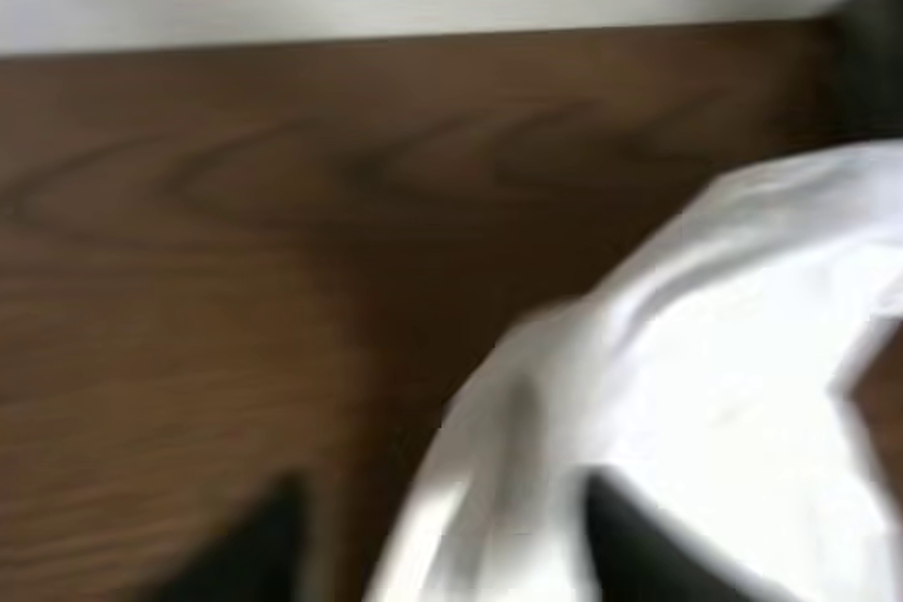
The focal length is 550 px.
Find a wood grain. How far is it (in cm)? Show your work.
Position in the image: (238, 236)
Edge pixels: (352, 43), (374, 556)
Size in the image = √((374 - 352)² + (556 - 43)²) = 513 px
Physical size ≈ 32.7 cm
Depth = focal length · physical size / size in the image = 550 · 32.7 / 513 = 35.1 cm
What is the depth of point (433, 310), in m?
0.33
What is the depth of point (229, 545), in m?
0.07
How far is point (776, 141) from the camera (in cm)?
43.1
